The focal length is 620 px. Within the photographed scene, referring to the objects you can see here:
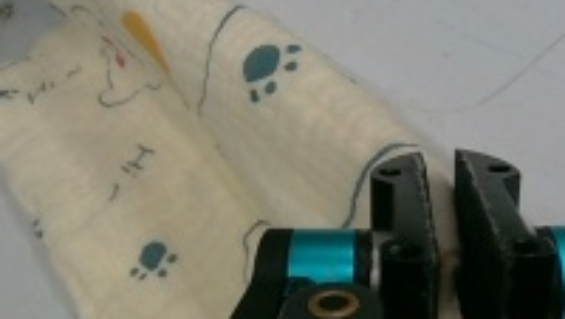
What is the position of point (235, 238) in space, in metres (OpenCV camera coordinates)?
(-0.014, 0.026, 0.204)

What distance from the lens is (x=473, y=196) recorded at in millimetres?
90

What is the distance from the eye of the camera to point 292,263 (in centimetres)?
8.3

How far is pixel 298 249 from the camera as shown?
85mm

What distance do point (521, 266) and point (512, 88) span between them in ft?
0.44

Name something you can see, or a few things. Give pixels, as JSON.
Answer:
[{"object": "cloth", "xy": [201, 111]}]

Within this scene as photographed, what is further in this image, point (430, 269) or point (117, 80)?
point (117, 80)

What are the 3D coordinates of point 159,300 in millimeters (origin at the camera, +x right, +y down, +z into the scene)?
(-38, 45, 203)

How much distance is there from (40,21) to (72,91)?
91 millimetres

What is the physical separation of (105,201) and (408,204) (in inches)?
7.03

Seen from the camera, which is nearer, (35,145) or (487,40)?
(487,40)

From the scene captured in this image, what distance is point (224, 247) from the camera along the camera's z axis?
0.20 metres

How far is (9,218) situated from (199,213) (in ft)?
0.32

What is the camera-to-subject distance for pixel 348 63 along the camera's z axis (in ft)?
0.77

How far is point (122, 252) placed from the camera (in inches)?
8.81

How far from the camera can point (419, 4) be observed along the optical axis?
0.24 metres

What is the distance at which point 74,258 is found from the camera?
23.1cm

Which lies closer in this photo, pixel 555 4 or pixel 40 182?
pixel 555 4
